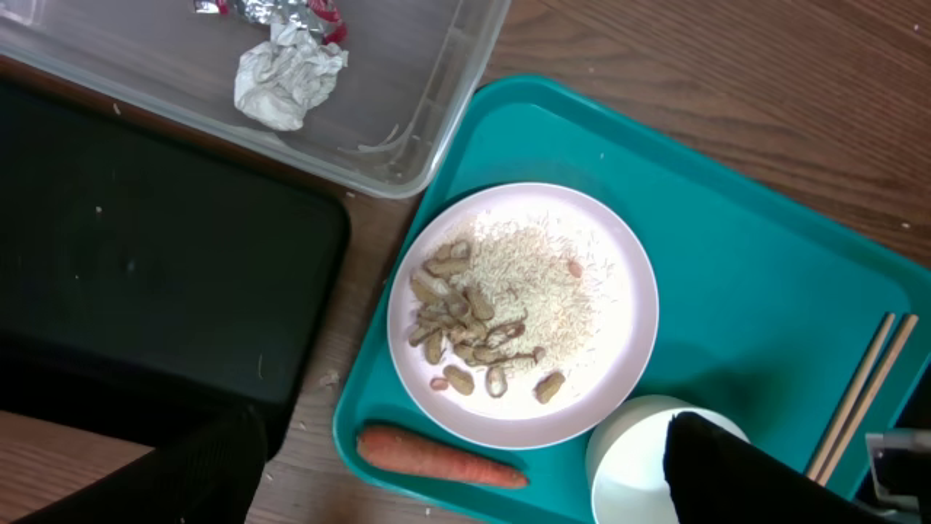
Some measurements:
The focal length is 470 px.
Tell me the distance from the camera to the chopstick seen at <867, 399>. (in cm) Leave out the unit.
37.6
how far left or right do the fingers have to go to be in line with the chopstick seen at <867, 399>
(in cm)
right 32.3
